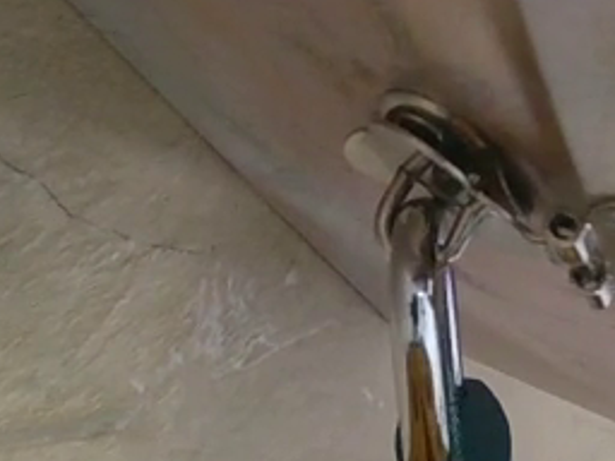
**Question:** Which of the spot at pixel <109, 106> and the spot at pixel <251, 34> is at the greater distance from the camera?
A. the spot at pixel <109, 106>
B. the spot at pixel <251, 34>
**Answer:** A

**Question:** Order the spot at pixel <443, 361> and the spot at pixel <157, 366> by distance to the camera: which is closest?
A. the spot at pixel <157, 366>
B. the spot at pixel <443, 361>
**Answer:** B

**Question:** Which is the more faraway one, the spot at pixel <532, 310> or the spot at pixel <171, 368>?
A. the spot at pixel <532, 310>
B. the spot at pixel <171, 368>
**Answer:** B

